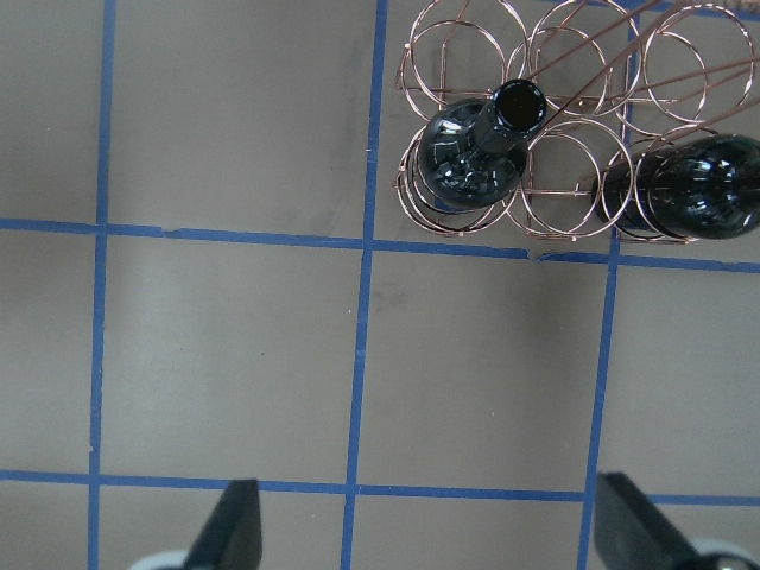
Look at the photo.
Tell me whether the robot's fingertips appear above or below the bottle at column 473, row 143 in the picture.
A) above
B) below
B
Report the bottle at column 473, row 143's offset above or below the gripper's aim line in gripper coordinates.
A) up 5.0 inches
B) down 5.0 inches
A
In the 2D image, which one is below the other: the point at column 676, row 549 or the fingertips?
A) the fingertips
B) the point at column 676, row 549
B
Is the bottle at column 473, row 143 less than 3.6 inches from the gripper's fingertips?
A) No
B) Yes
A
